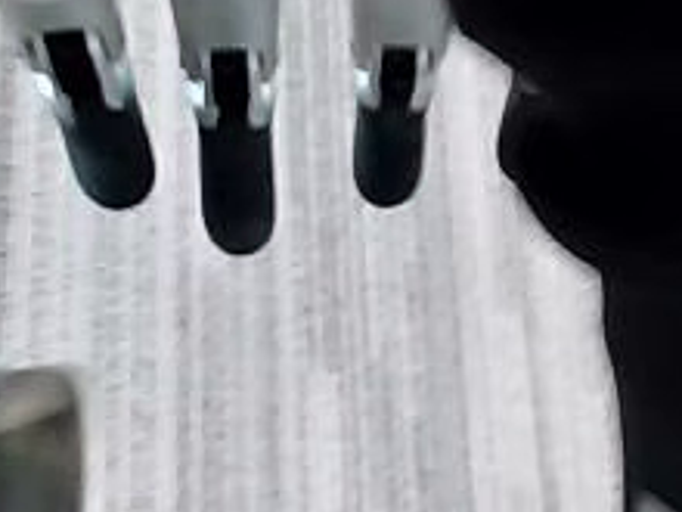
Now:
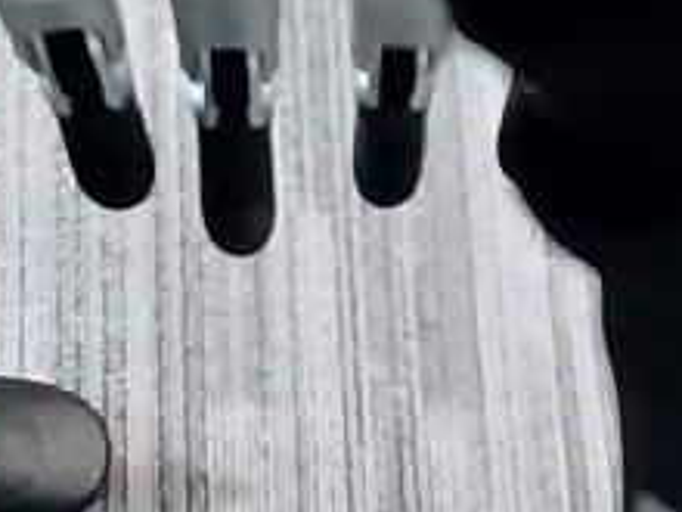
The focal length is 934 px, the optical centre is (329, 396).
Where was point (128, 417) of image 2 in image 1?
out of view
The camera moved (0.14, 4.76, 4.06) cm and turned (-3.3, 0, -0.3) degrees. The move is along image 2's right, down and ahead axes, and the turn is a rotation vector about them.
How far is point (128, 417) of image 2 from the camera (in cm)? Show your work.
Same point in image 1: out of view, so can't triangulate
Depth by eye ≈ 41.1 cm
